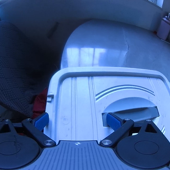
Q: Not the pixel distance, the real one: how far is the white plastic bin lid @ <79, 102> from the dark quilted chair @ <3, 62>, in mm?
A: 434 mm
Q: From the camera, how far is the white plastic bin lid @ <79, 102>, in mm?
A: 155 mm
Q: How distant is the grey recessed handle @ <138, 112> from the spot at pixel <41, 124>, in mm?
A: 154 mm
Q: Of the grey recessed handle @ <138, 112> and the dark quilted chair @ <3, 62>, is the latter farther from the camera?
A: yes
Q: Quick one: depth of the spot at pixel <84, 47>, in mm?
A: 272 mm
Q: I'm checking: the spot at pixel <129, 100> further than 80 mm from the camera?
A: yes
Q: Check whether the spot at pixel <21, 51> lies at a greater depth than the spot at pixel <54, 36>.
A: no
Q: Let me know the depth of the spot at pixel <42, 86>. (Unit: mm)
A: 537 mm
